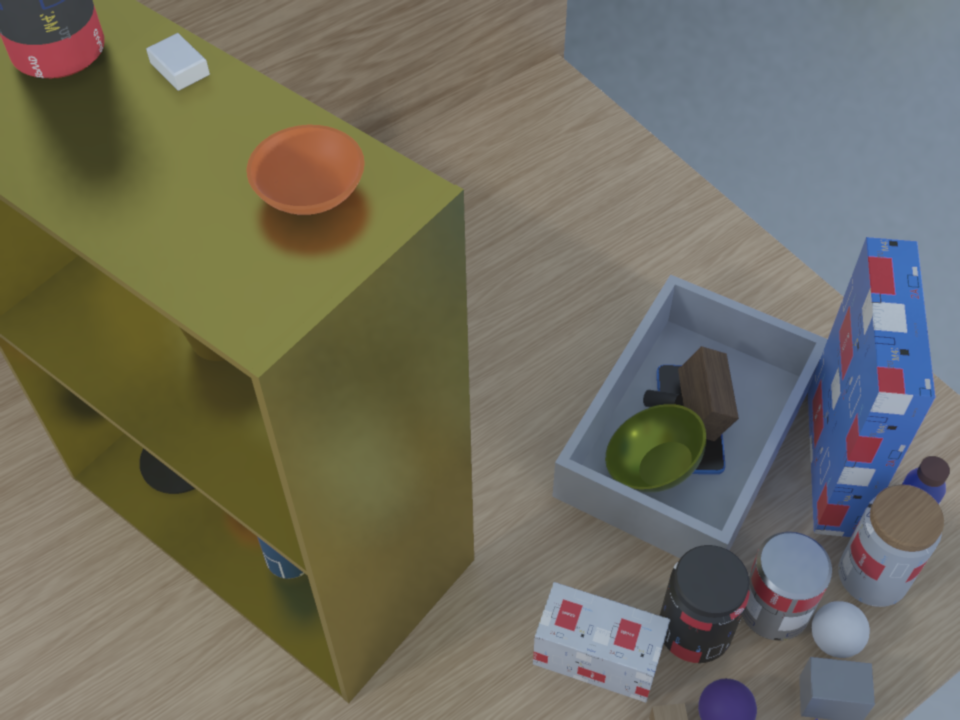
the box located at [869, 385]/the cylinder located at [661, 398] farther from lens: cylinder
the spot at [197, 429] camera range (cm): 107.5
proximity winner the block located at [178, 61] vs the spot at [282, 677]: block located at [178, 61]
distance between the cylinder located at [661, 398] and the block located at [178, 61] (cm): 71.1
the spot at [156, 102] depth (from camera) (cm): 90.4
